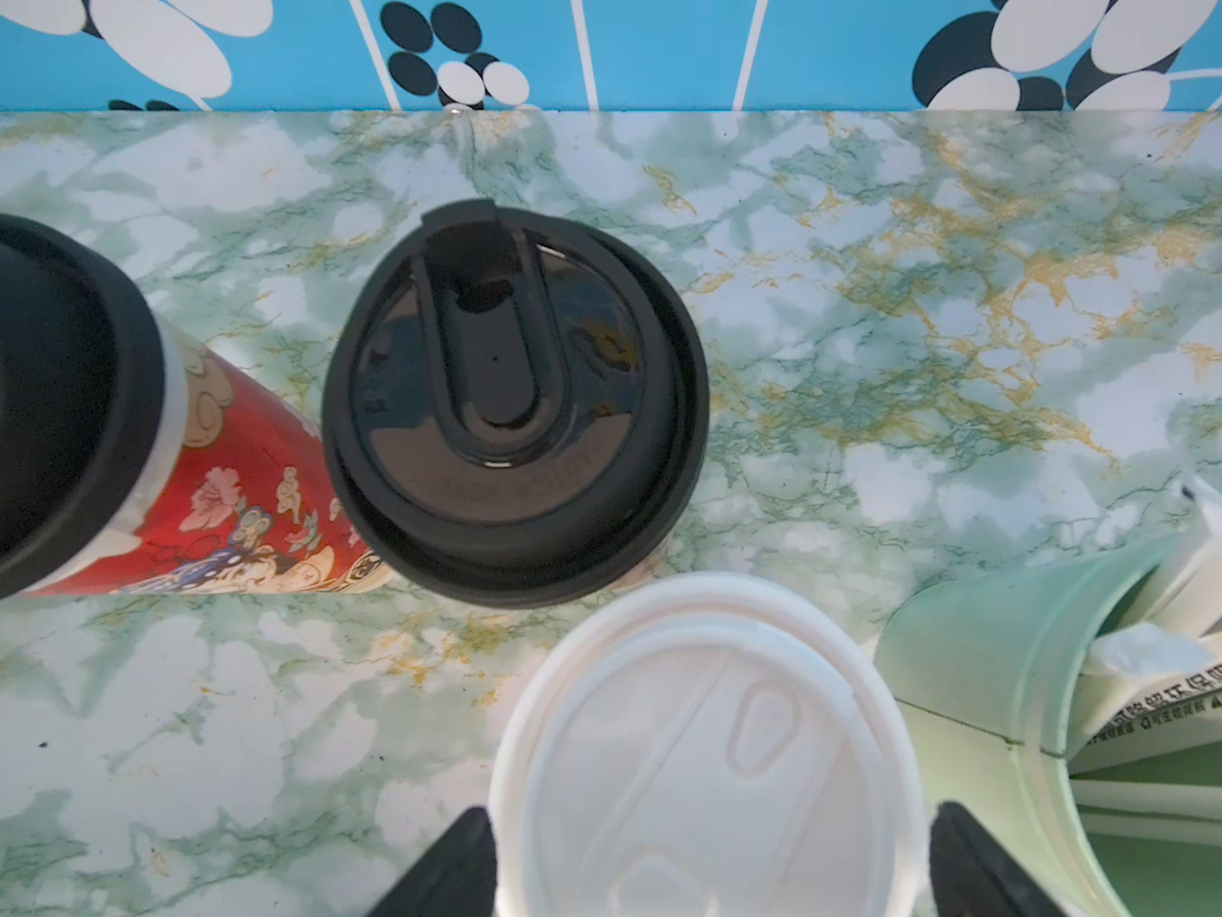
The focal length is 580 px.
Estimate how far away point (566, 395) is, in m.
0.122
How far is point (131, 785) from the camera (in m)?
0.264
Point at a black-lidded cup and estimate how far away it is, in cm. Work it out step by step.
Pixel: (517, 391)
Edges: (335, 357), (701, 465)
Size in the image = √((701 − 335)² + (465 − 357)²) = 382 px
Physical size ≈ 8.2 cm
Depth = focal length × physical size ÷ size in the image = 580 × 8.2 ÷ 382 = 12.5 cm
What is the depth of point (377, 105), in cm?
34.1
